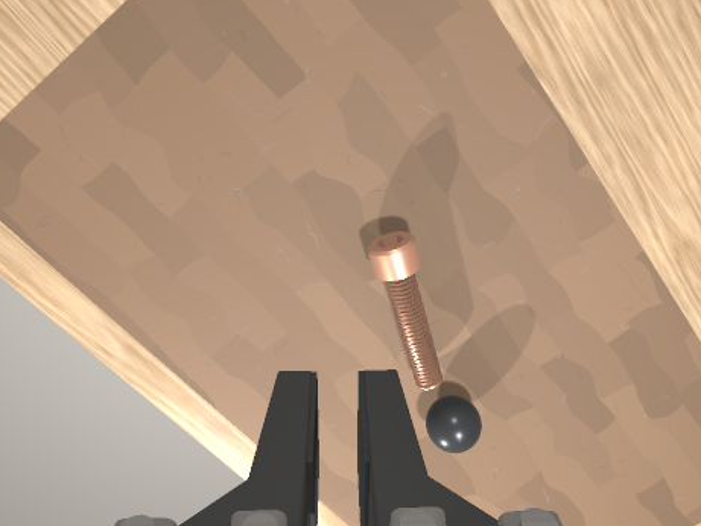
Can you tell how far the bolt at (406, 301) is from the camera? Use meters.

0.351 meters

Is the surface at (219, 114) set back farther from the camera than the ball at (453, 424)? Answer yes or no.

no

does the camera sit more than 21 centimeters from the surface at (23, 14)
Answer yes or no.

yes

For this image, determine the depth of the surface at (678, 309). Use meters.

0.393 meters

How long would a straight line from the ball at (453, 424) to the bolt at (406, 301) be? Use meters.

0.098 meters

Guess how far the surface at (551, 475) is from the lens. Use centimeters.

45.6 centimeters

